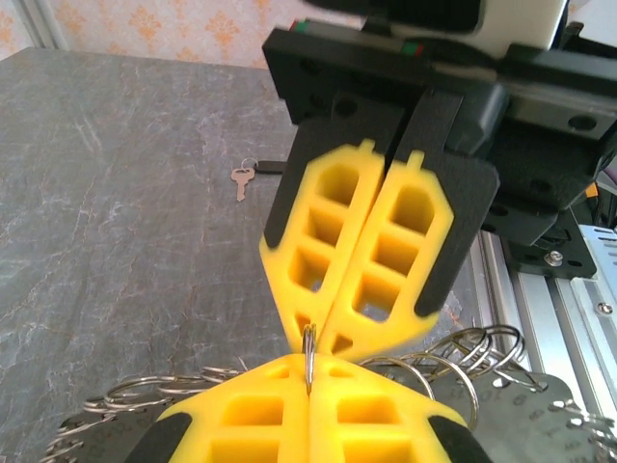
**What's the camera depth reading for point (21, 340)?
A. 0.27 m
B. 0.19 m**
A.

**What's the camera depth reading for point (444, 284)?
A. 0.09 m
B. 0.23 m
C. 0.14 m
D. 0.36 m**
A.

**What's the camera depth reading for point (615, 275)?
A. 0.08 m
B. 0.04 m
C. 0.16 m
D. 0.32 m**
D.

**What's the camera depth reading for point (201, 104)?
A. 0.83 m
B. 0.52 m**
B.

